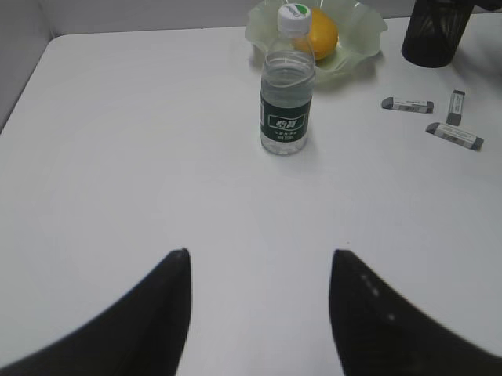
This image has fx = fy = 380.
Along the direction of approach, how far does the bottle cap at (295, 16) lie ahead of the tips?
Around 29.2 cm.
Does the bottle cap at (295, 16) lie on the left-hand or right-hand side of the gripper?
Right.
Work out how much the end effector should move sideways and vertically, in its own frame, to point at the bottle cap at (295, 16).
3.7 cm right, 8.3 cm up.
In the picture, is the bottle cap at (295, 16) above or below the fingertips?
Above.
